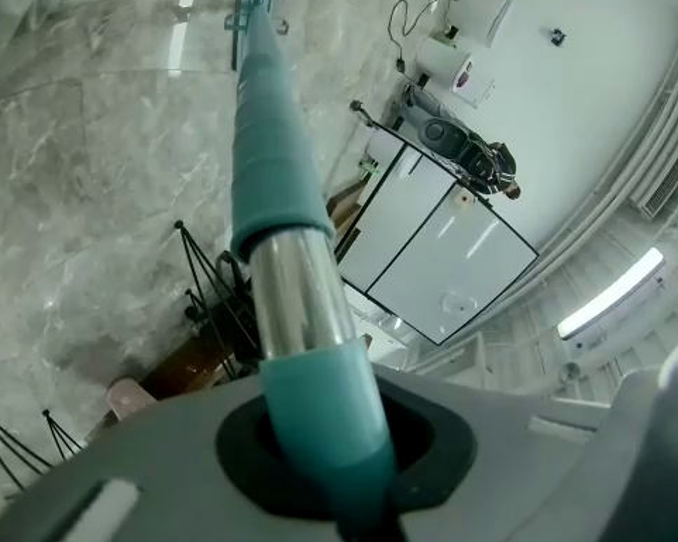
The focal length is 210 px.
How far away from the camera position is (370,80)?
1.03m

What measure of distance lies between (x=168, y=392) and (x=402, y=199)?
9.749 feet

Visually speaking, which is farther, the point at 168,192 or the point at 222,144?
the point at 222,144

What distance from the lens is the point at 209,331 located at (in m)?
1.27

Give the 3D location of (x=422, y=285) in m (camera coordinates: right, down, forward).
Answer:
(0.692, 0.121, 1.707)

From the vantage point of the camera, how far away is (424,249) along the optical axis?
158.3 cm

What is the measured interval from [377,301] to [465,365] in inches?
72.93

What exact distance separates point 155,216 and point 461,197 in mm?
1584

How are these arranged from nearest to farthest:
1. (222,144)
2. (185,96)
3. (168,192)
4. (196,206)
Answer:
(185,96), (168,192), (222,144), (196,206)

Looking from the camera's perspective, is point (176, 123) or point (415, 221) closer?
point (176, 123)

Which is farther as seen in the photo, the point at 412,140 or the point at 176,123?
the point at 412,140

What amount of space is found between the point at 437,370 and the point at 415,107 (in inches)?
139.58

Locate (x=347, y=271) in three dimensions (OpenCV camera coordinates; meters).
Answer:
(0.139, 0.001, 3.483)

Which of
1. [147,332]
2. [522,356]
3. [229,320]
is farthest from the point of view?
[522,356]

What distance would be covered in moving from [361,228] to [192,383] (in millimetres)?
2664

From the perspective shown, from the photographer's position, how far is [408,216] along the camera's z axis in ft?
8.89

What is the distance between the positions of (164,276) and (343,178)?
1790 millimetres

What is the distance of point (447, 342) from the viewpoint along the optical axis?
316.4cm

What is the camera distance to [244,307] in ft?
4.01

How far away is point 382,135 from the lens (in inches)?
73.86

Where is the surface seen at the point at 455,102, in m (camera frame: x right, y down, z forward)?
(1.294, -1.840, 1.766)

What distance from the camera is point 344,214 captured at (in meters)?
2.50

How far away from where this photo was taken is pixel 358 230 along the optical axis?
3056 millimetres
